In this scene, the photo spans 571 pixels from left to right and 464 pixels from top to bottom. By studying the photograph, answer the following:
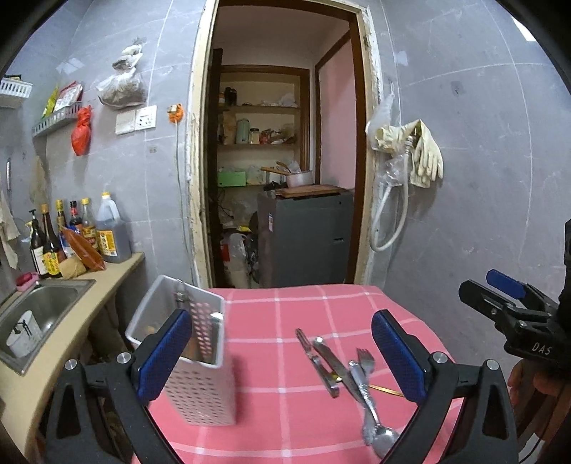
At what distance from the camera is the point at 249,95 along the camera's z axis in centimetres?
173.3

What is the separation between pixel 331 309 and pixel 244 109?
1995mm

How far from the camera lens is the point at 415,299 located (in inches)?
30.83

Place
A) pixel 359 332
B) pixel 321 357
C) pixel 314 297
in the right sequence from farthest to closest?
pixel 314 297 > pixel 359 332 > pixel 321 357

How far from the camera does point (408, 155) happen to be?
0.643 metres

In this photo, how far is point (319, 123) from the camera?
168.8 cm

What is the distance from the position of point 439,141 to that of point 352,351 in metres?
0.756

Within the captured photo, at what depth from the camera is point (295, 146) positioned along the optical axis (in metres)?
1.976

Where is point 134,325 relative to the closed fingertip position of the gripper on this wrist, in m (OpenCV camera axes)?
(-0.128, 0.032, 0.020)

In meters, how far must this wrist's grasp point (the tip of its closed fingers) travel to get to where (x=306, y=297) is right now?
0.351

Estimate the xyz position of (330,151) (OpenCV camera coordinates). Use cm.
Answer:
(38.1, -76.0, 157.9)

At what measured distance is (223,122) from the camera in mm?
1708

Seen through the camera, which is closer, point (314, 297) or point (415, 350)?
point (415, 350)

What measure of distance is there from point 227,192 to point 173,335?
1973mm

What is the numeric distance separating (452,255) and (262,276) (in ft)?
4.518

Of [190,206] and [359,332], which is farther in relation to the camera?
[190,206]

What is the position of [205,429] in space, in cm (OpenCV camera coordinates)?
(-9.8, 23.0, 19.6)

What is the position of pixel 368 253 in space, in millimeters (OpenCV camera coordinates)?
(391, 24, 948)

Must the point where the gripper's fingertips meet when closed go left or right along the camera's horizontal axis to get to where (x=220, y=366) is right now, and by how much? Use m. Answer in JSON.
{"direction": "left", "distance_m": 0.052}

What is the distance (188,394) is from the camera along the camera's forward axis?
0.170 metres

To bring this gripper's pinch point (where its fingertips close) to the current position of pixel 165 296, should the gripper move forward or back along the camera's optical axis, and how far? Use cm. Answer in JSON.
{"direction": "forward", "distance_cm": 9.9}

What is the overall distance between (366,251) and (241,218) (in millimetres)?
1341

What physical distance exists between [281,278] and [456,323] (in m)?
0.989

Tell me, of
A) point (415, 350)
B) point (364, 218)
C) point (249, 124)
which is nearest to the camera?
point (415, 350)

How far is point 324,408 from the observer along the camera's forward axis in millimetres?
236

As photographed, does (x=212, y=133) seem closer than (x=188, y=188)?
No

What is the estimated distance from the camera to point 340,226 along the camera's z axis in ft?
4.266
